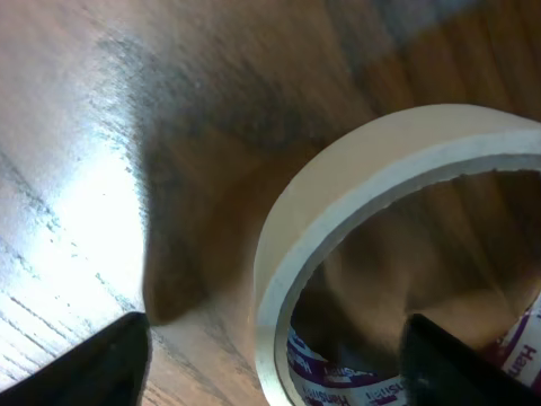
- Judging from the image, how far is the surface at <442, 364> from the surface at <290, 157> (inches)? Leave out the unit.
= 2.1
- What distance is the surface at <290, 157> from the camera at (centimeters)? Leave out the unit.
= 8.3
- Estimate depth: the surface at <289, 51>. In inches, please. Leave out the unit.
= 2.9
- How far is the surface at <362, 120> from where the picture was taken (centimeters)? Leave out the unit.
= 8.1
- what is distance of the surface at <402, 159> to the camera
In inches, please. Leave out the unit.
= 2.3
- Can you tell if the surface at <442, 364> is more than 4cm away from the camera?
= Yes
